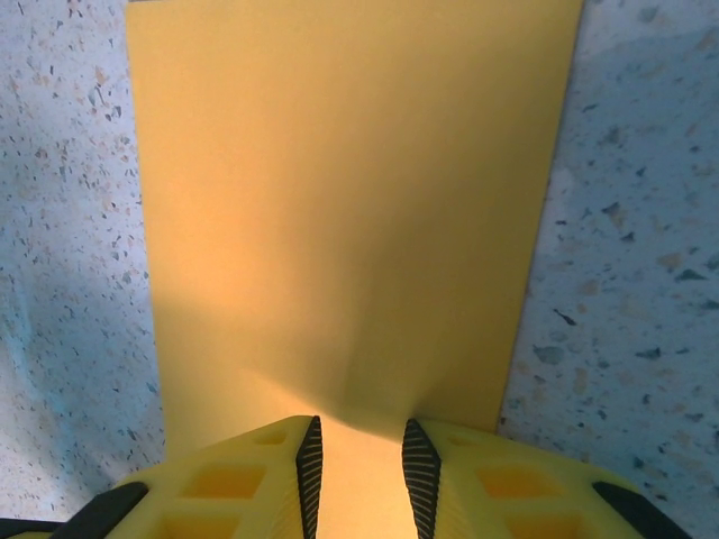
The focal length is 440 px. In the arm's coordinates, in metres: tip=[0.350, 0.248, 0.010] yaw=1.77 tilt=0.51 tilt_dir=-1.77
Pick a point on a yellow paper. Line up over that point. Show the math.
Yellow paper: pixel (345, 156)
Spot straight below the gripper: (375, 428)
Gap right in the picture: about -0.005 m
Gap up in the picture: about 0.057 m
Picture right, in the arm's axes = (cos(yaw), sin(yaw)) = (cos(1.77), sin(1.77)) = (-0.198, 0.980)
Picture up, in the arm's axes = (-sin(yaw), cos(yaw)) = (-0.980, -0.198)
Move = gap right * picture right + gap up * picture up = -0.005 * (-0.198, 0.980) + 0.057 * (-0.980, -0.198) = (-0.055, -0.016) m
Goal = tip + move = (0.350, 0.248) + (-0.055, -0.016) = (0.295, 0.232) m
Distance to move = sqrt((-0.055)^2 + (-0.016)^2) = 0.057 m
Lined up before the move (within 0.02 m)? 0.057 >= 0.02, so no
